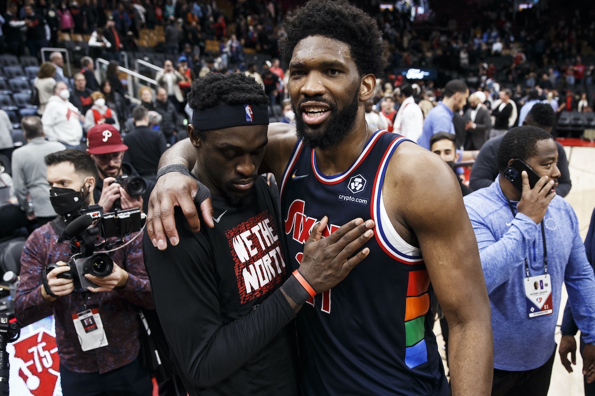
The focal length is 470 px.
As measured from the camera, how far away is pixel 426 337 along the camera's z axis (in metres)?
1.53

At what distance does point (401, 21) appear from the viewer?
85.6 ft

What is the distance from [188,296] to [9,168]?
234 inches

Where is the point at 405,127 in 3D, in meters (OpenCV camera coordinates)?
(1.63, -1.06, 7.09)

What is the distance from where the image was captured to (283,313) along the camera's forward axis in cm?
141

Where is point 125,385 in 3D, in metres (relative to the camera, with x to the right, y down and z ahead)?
(-0.81, 0.89, 2.22)

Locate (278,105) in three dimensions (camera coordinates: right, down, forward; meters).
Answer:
(-0.51, -2.45, 12.39)

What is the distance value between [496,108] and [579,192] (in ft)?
8.08

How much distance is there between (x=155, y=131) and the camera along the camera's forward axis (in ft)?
17.8

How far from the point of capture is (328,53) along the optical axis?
4.83ft

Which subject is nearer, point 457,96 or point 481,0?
point 457,96

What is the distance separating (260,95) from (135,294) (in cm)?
119

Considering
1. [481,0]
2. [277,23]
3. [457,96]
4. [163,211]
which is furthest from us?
[481,0]

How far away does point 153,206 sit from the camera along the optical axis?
137 centimetres

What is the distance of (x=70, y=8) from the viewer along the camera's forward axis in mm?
11742

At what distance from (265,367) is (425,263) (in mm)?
615

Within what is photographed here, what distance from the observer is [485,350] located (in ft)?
4.52

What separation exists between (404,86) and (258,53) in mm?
11155

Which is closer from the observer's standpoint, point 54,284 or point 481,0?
point 54,284

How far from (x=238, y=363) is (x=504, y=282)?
1.27m

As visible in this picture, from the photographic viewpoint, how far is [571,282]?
2268mm

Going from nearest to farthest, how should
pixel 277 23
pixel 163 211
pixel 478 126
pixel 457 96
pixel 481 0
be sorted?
1. pixel 163 211
2. pixel 457 96
3. pixel 478 126
4. pixel 277 23
5. pixel 481 0

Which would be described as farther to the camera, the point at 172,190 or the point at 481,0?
the point at 481,0
